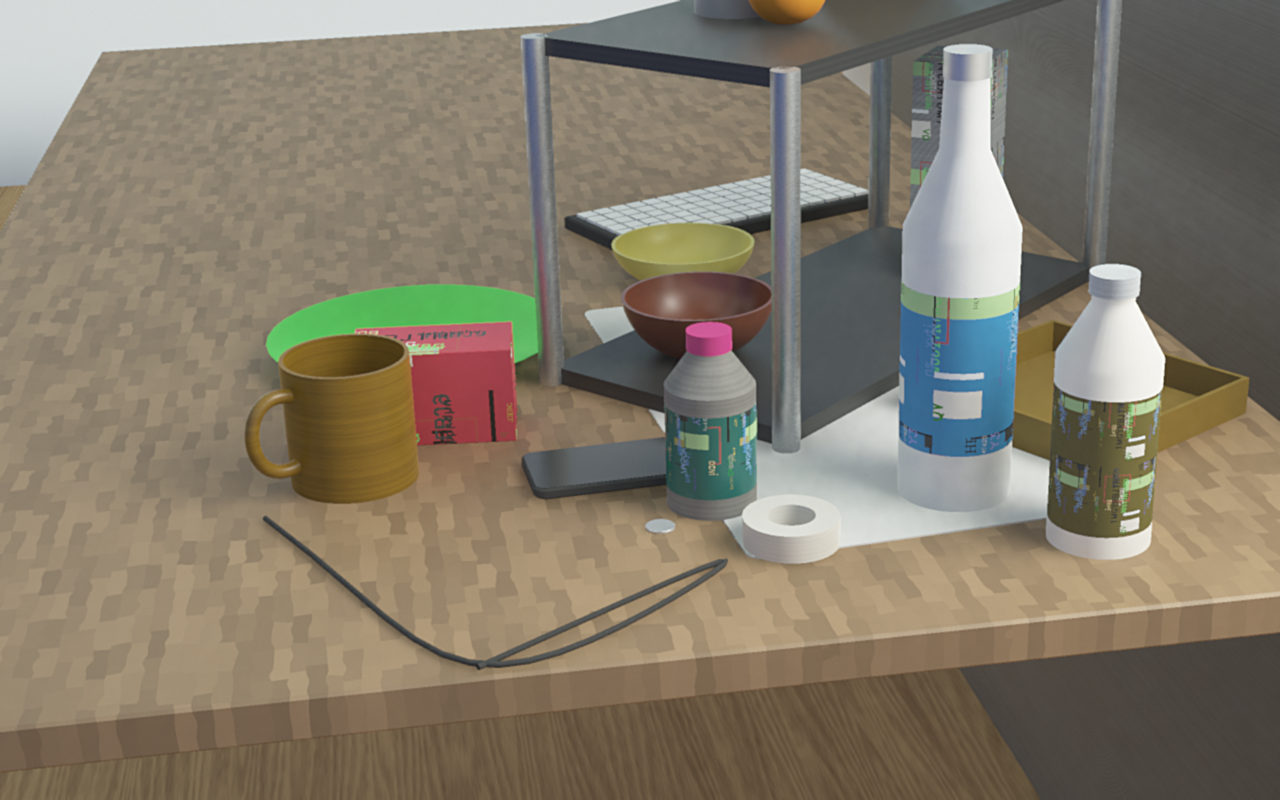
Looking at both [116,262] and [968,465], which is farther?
[116,262]

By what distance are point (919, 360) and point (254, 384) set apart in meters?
0.573

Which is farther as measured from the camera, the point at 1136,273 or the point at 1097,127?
the point at 1097,127

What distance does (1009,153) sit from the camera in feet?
8.050

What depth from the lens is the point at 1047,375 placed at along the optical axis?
1.465m

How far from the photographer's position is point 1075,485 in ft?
3.837

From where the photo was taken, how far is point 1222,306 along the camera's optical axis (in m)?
1.872

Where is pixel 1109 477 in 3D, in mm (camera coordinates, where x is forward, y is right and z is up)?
(1158, 290, -48)

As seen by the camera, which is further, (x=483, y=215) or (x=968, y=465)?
(x=483, y=215)

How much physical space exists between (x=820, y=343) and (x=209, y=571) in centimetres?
54.8

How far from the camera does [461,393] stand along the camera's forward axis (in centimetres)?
137.0

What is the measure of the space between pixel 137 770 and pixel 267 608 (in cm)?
166.2

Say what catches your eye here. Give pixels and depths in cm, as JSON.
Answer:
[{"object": "bottle", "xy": [959, 309], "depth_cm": 119.5}, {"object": "keyboard", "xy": [721, 207], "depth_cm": 188.7}]

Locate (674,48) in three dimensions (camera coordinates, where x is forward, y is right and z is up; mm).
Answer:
(1332, 24, 250)

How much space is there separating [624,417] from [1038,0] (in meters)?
0.476

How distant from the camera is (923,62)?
1584 millimetres

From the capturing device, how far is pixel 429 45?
2810 millimetres

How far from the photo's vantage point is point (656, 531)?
1233mm
